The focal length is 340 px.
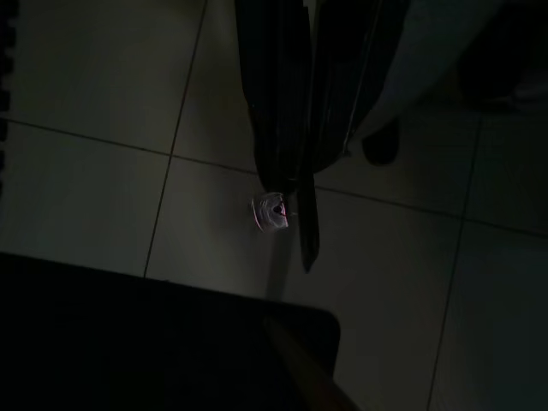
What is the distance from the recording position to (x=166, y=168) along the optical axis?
25.55 inches

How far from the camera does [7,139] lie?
0.629 m

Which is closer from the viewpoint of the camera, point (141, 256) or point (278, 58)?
point (278, 58)

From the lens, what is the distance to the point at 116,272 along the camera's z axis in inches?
25.63

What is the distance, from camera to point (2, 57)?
0.625m

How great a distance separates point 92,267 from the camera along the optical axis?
2.115 ft

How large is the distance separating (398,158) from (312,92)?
0.639 m

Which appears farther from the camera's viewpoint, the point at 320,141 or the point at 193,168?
the point at 193,168

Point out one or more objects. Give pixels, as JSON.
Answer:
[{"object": "keys", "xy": [274, 211]}]

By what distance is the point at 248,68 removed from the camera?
2.89 inches

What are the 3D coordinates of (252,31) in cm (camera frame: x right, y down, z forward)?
(-0.5, -3.7, 6.8)

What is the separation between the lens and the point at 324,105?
77mm

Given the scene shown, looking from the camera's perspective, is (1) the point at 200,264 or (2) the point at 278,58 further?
(1) the point at 200,264

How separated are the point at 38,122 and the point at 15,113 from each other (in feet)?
0.143

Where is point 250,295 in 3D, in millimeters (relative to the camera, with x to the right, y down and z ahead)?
(-47, 165, 661)

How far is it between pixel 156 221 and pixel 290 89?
622 mm

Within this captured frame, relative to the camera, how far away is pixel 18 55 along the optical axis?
24.82 inches

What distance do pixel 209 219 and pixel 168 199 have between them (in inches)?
3.42
